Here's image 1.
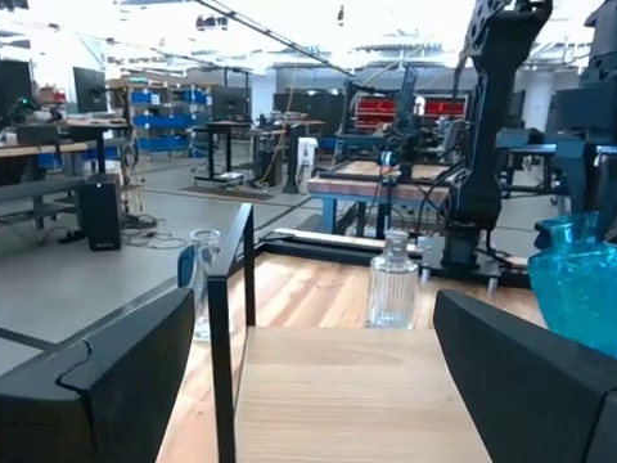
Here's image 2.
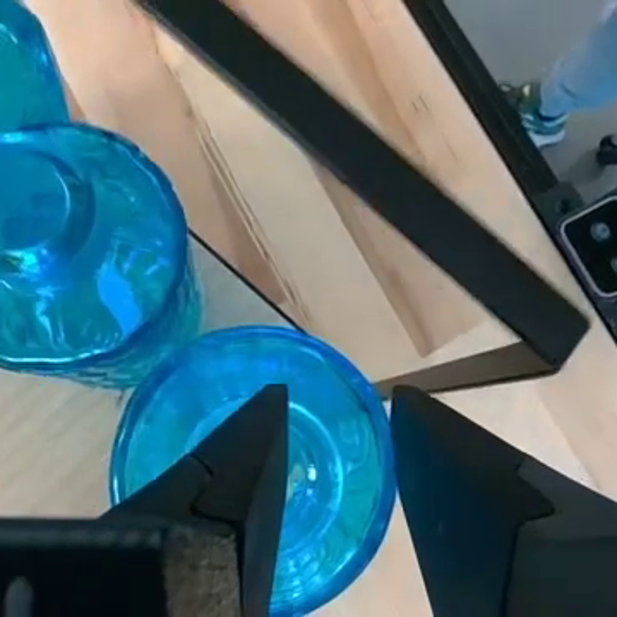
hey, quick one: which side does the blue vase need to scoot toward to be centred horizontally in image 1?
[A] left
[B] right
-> A
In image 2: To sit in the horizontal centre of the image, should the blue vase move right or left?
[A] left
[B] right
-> B
